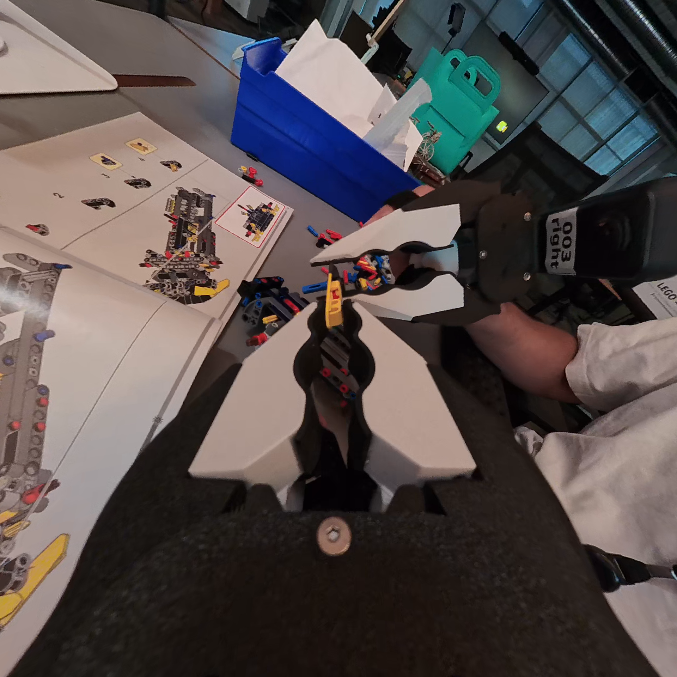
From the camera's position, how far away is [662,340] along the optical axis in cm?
32.1

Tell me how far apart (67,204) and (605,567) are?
50.9 centimetres

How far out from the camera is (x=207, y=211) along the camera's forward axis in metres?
0.29

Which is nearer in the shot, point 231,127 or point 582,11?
point 231,127

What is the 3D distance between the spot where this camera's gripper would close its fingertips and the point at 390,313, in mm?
49

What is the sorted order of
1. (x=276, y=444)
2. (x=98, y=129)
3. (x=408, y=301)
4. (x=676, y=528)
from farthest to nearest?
(x=98, y=129) → (x=676, y=528) → (x=408, y=301) → (x=276, y=444)

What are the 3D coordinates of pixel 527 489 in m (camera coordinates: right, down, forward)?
(0.040, 0.032, 0.061)

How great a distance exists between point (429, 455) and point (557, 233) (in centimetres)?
19.1

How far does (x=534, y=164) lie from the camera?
1.11 meters

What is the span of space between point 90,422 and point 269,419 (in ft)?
0.35

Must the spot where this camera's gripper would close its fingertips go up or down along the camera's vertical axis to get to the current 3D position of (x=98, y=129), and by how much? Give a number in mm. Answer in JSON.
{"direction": "up", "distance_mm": 185}

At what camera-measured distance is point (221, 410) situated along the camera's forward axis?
0.08 meters

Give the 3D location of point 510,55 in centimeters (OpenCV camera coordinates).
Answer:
(279.2, -460.2, 461.4)

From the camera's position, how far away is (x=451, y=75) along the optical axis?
1004 millimetres

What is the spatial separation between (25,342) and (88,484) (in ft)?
0.22

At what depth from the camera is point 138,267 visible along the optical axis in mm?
210

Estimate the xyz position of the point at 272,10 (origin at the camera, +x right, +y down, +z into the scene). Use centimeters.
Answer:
(-100.2, -499.2, 432.6)

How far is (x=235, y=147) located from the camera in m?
0.40

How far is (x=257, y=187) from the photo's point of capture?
0.37 m

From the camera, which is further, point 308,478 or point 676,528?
point 676,528

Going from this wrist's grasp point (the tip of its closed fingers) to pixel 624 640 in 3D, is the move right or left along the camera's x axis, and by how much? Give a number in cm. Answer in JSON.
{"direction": "right", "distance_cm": 4.2}

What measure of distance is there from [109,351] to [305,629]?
14.5cm

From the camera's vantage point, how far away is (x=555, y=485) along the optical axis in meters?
0.30

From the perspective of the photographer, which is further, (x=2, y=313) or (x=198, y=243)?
(x=198, y=243)

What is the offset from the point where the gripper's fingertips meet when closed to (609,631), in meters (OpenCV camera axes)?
(0.041, 0.058, -0.110)

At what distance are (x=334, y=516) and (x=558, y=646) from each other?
0.115 ft

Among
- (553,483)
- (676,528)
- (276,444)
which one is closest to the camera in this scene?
(276,444)
